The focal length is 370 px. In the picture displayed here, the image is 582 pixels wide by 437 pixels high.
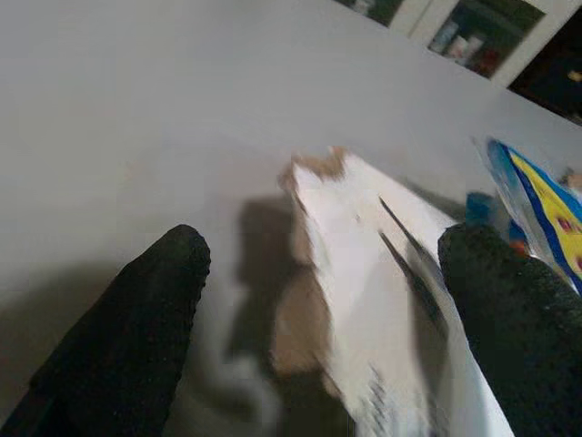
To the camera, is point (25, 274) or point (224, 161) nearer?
point (25, 274)

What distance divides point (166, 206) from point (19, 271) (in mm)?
45

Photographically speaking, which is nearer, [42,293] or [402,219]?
[42,293]

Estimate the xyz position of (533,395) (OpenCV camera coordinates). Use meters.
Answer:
(0.044, 0.032, 0.065)

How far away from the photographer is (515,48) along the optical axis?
954 mm

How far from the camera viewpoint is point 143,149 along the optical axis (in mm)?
134

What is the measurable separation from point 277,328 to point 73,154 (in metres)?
0.089

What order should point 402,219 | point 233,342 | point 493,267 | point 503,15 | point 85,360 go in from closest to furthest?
1. point 85,360
2. point 493,267
3. point 233,342
4. point 402,219
5. point 503,15

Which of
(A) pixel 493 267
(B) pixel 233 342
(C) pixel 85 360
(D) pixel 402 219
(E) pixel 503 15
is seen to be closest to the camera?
(C) pixel 85 360

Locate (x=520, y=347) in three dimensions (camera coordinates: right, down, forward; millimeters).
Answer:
(43, 25, 68)

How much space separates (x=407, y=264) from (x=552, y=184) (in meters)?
0.103

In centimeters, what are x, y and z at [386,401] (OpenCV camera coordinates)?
(2.0, 4.0, 7.9)

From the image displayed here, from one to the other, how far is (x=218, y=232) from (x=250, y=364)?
1.79 inches

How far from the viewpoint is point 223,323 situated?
101mm

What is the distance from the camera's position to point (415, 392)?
0.276 feet

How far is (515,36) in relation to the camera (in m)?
0.942

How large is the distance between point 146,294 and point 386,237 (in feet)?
0.257

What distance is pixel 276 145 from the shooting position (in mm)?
171

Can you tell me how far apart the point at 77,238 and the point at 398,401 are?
9.3 centimetres

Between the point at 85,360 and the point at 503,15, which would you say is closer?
the point at 85,360

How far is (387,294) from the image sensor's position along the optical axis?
0.100 m

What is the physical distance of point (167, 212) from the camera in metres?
0.121

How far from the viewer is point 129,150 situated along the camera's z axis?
131 mm
